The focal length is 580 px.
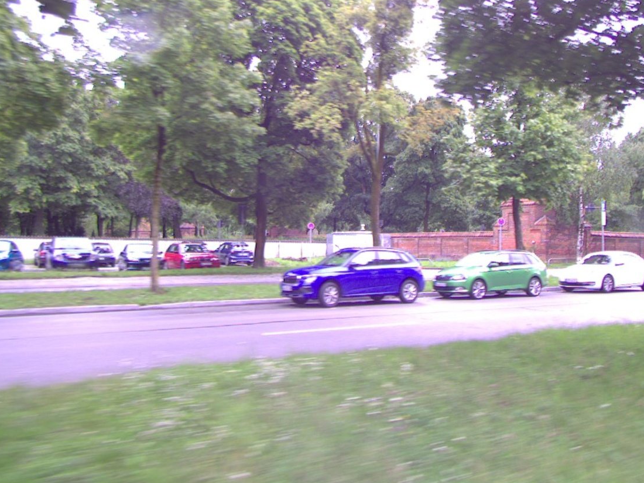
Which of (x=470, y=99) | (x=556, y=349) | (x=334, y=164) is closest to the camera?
(x=556, y=349)

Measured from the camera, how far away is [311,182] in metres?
25.5

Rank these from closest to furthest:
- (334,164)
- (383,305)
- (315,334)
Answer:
(315,334) < (383,305) < (334,164)

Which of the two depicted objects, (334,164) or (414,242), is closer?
(334,164)

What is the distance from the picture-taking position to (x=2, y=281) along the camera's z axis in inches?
678

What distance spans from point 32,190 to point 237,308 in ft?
116

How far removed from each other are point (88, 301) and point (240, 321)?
550 cm

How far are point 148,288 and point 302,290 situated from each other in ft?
14.5

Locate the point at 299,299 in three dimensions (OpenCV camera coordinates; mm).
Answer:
(-598, 1513, 15658)

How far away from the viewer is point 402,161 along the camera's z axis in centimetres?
5745

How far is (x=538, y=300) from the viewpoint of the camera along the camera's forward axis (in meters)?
14.9

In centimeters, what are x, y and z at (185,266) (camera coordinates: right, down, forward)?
(-535, 93, 2298)

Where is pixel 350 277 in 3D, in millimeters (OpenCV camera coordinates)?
(783, 905, 15317)

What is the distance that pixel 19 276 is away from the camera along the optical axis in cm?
1904

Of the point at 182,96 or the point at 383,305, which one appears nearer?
the point at 383,305

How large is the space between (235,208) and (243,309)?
1649 centimetres

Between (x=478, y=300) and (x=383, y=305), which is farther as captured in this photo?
(x=478, y=300)

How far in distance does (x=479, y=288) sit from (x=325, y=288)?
5.52 metres

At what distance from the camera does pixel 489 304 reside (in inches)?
549

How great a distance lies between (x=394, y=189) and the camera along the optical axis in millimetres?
62726

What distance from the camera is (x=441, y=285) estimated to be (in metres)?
17.8

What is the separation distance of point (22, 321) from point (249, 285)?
23.7 ft

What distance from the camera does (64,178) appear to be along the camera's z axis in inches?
1690
